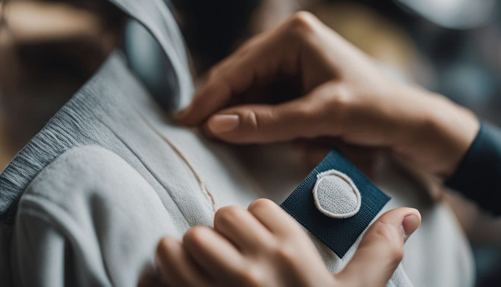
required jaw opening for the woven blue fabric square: 2 inches
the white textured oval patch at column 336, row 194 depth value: 10 inches
